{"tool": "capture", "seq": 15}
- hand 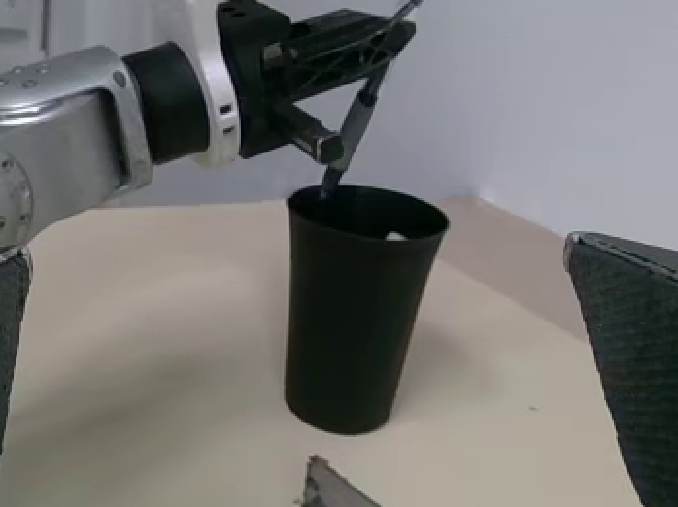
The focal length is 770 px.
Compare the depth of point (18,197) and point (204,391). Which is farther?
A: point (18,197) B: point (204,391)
B: point (204,391)
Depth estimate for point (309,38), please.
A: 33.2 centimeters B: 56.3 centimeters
A: 33.2 centimeters
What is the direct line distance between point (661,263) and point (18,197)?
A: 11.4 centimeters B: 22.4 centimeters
B: 22.4 centimeters
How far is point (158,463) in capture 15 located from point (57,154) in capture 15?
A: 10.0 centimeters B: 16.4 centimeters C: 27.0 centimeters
B: 16.4 centimeters
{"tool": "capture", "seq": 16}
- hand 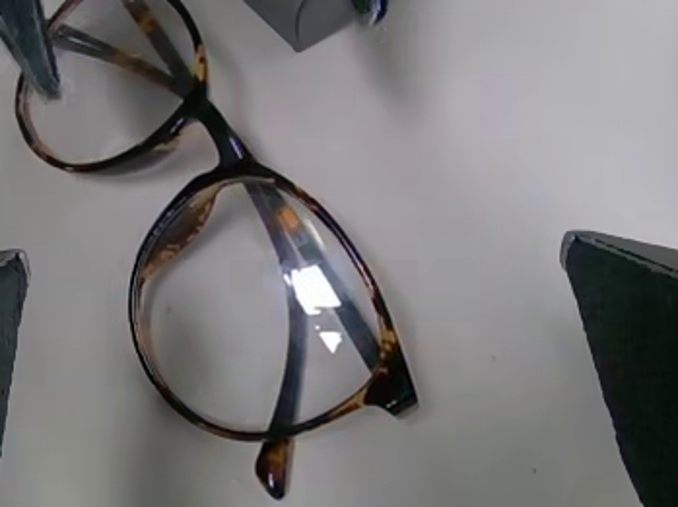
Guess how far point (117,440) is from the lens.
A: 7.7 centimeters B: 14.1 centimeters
B: 14.1 centimeters
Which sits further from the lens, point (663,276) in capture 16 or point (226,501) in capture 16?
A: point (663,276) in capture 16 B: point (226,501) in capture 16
B: point (226,501) in capture 16
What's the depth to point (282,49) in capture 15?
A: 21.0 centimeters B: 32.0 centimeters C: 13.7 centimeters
B: 32.0 centimeters
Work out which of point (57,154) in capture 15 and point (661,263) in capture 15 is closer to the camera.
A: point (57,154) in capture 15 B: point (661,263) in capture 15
B: point (661,263) in capture 15
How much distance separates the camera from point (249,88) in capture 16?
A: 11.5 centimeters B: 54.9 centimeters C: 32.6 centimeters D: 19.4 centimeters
D: 19.4 centimeters
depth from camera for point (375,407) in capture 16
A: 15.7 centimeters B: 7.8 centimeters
A: 15.7 centimeters
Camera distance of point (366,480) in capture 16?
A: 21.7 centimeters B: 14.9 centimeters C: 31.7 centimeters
B: 14.9 centimeters
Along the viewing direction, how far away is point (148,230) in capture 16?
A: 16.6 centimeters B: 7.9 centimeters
A: 16.6 centimeters
